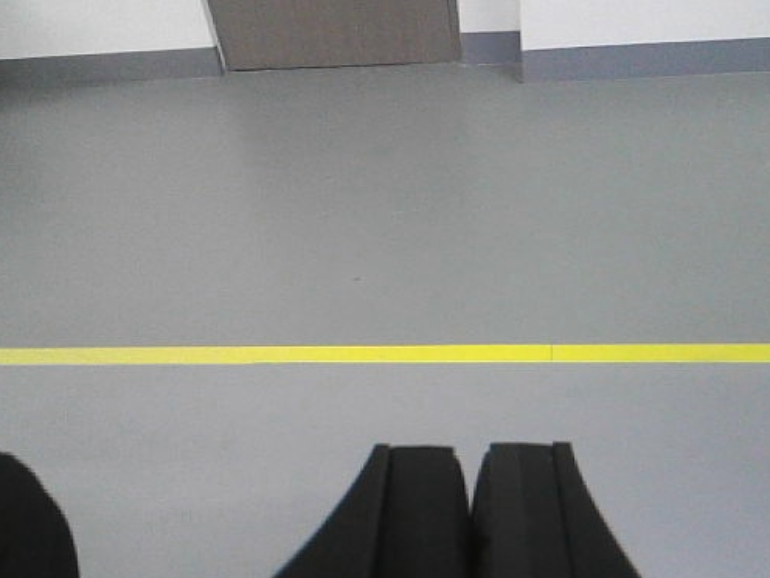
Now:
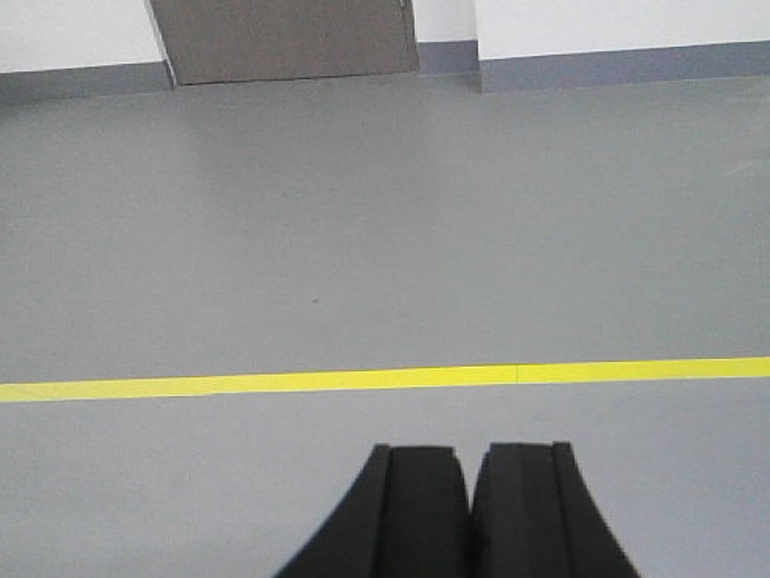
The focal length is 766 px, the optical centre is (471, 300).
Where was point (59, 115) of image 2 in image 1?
[113, 98]
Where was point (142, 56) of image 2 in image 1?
[193, 42]
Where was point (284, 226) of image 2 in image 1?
[327, 206]
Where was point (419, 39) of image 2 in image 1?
[463, 29]
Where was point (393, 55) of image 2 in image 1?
[437, 44]
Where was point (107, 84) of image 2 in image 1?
[159, 69]
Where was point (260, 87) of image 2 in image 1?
[305, 74]
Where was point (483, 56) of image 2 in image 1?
[525, 47]
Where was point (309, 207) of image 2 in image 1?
[351, 189]
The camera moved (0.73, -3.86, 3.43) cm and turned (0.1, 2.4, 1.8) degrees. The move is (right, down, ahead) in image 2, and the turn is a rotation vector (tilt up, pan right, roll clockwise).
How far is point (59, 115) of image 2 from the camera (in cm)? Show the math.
Match in image 1: (113, 98)
Lens distortion: small
With the camera's turn undone = (113, 98) rotated by (-0.1, -2.4, -1.8) degrees = (67, 107)
Shift in x = 67 − 59 = 8 px, too small to triangulate
Depth by eye ≈ 279.6 cm
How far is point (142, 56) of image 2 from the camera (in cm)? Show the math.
Match in image 1: (193, 42)
Lens distortion: small
With the camera's turn undone = (193, 42) rotated by (-0.1, -2.4, -1.8) degrees = (148, 49)
Shift in y = 49 − 56 = -7 px, too small to triangulate
Depth by eye ≈ 285.4 cm
